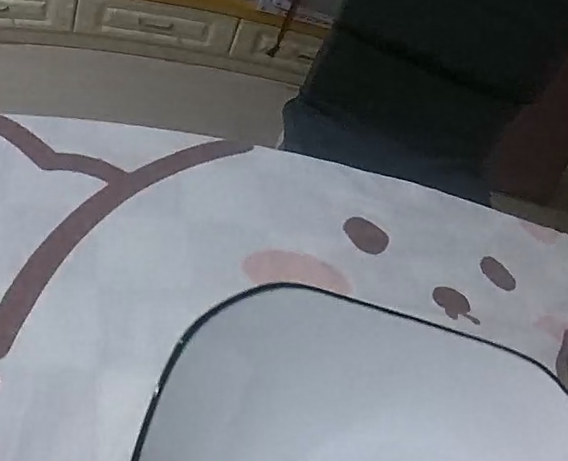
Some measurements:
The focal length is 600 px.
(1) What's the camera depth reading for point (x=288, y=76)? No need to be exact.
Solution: 2000mm
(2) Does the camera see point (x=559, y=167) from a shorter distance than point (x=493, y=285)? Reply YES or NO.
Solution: NO
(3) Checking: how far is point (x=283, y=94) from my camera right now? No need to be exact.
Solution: 1953mm
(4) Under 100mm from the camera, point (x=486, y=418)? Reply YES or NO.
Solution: NO
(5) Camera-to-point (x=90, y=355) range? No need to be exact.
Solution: 201mm
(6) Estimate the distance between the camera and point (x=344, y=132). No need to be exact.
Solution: 1046mm
